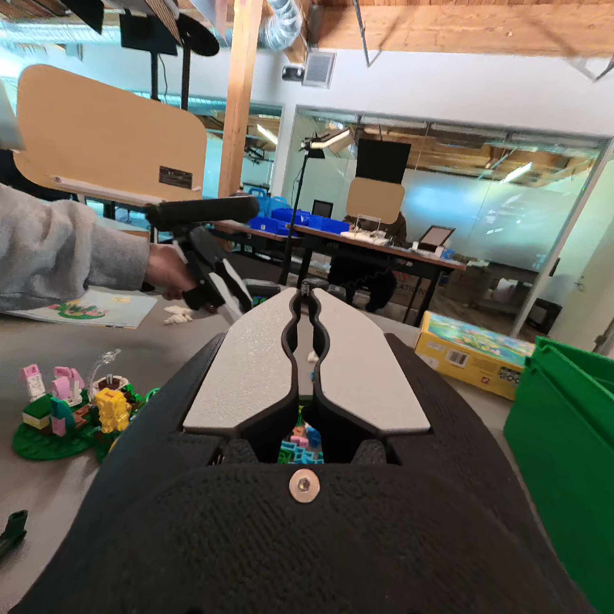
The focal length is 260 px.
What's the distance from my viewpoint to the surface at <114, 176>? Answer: ~565 mm
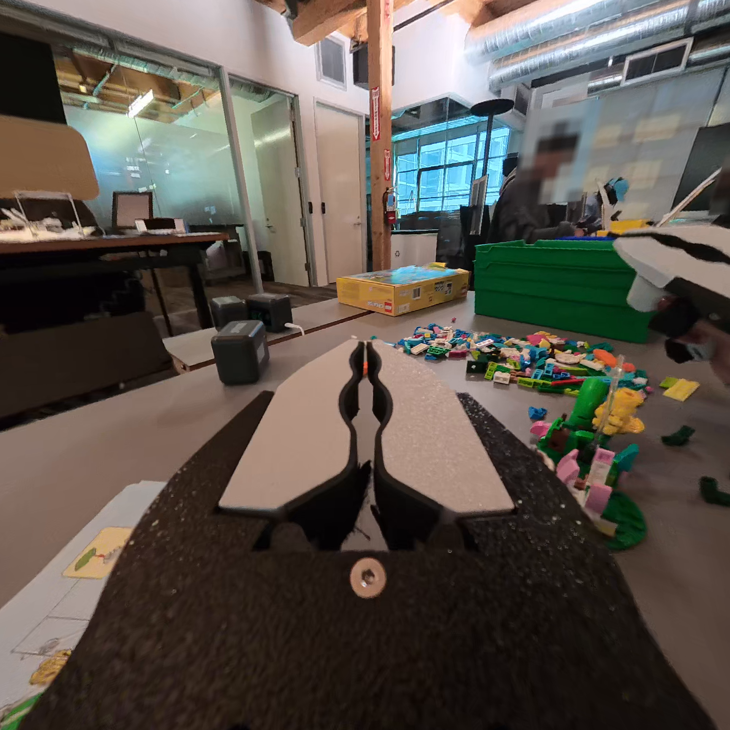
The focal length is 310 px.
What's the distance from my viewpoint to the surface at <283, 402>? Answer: ~91 mm
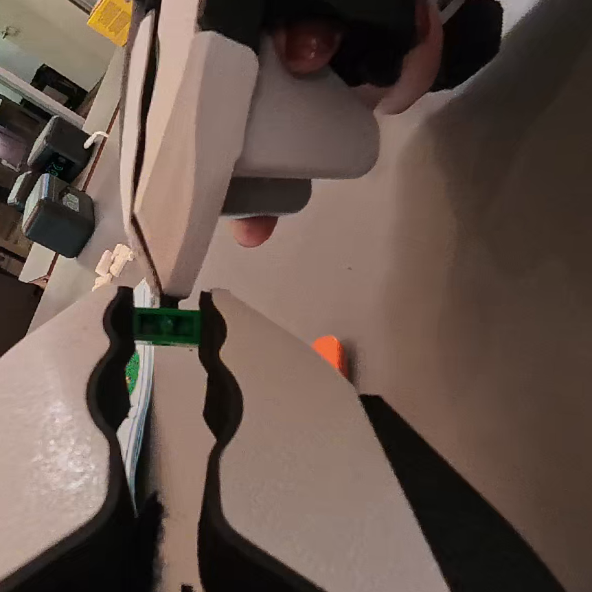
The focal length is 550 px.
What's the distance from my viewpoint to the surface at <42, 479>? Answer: ~69 mm
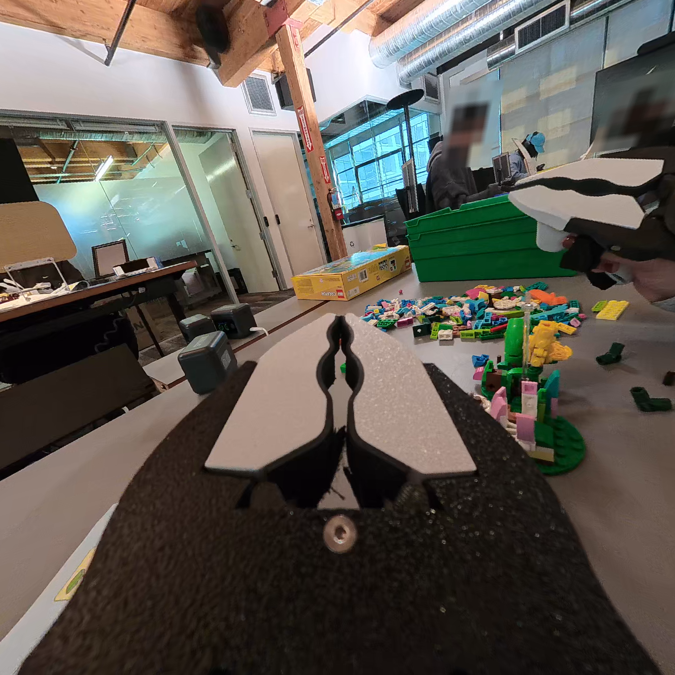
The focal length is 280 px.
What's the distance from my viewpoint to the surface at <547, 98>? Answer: ~4662 mm
